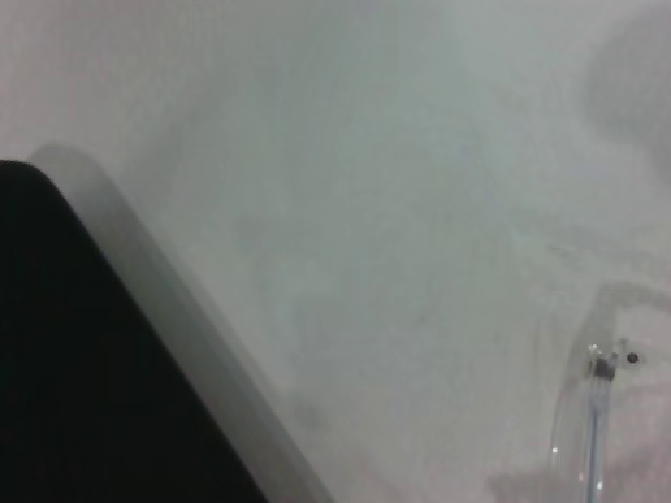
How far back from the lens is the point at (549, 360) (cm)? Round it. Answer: 23
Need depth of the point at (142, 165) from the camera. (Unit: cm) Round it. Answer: 27
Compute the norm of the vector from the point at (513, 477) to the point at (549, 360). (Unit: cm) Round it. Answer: 3
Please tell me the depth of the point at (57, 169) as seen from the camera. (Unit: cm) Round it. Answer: 27
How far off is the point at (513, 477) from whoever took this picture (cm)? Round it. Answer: 22
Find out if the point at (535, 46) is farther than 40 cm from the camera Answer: nope
